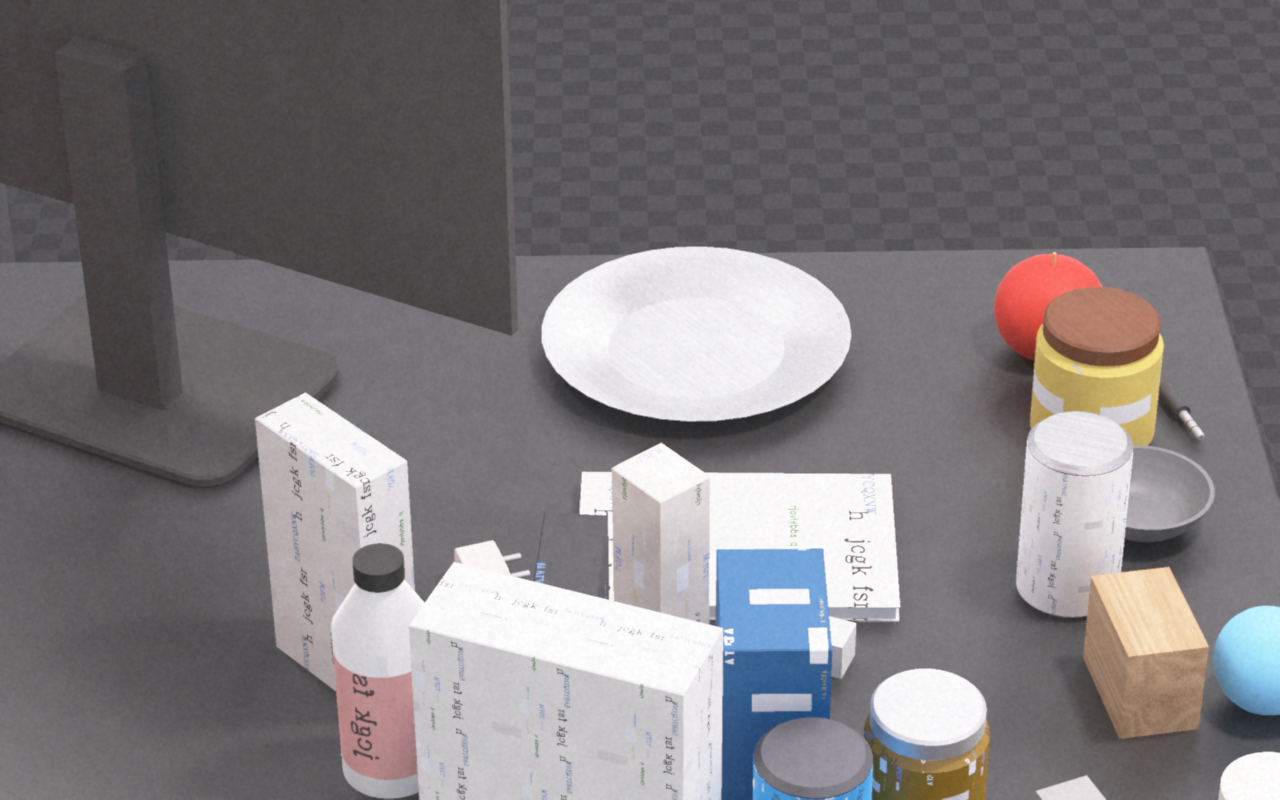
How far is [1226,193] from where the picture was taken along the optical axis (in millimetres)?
4201

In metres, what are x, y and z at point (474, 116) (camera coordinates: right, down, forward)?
(-0.103, -0.176, 1.982)

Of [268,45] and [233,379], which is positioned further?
[233,379]

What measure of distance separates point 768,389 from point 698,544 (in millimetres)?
363

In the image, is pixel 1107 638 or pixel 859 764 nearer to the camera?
pixel 859 764

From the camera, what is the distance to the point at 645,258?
236.9 cm

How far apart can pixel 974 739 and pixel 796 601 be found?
0.417 feet

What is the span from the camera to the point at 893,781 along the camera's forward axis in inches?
71.51

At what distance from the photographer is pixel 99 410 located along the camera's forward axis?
222.8 cm

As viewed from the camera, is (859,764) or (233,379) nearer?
(859,764)

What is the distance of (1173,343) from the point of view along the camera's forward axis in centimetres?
230.4

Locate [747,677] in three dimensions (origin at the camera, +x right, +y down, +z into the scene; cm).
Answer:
(6.0, 15.6, 179.6)

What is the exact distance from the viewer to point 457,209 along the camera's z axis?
203.0 centimetres

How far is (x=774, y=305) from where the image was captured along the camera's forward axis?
2.333 metres

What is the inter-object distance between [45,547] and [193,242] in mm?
2033

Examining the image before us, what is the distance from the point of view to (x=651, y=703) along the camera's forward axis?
5.530 feet

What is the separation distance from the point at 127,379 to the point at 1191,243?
2.164 m
